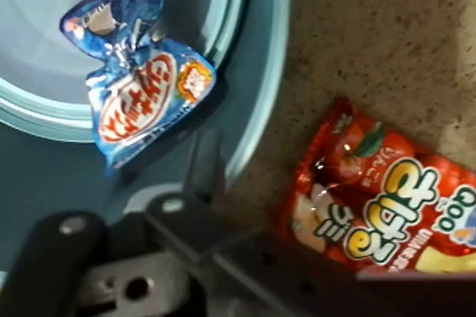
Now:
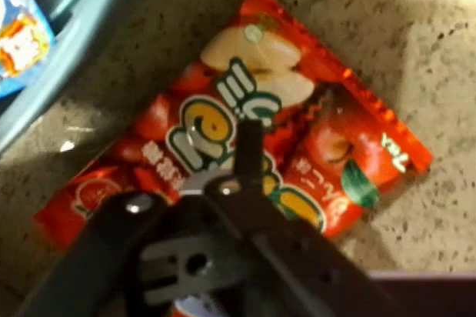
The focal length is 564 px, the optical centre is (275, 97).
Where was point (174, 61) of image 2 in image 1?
hidden
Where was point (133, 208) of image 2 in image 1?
on the gripper
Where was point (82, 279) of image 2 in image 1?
on the gripper
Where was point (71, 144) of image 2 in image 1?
hidden
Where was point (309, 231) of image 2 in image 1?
on the gripper
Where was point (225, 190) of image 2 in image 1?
on the gripper
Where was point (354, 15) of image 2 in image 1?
out of view
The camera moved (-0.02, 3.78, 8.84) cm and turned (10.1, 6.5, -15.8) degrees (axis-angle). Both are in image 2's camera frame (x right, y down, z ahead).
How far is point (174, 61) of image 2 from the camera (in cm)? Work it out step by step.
In image 1: hidden, so can't triangulate
Depth ≈ 24.9 cm
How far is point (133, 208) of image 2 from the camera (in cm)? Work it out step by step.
In image 1: it moves with the camera, so can't triangulate
Depth ≈ 11.2 cm
